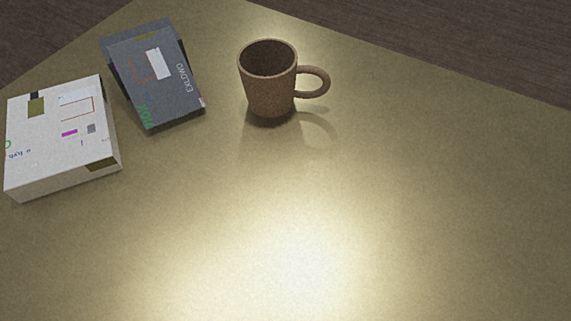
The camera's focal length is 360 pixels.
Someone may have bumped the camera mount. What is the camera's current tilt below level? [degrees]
55 degrees
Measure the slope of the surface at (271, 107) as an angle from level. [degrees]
84 degrees
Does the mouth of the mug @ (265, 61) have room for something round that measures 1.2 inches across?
Yes
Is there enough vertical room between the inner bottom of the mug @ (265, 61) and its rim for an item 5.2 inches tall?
No
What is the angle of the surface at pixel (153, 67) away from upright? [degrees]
47 degrees
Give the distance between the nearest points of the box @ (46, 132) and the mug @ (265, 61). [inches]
6.5 inches
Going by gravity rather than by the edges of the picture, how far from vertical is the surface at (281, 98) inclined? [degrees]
5 degrees
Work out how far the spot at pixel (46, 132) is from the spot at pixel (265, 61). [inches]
10.8 inches
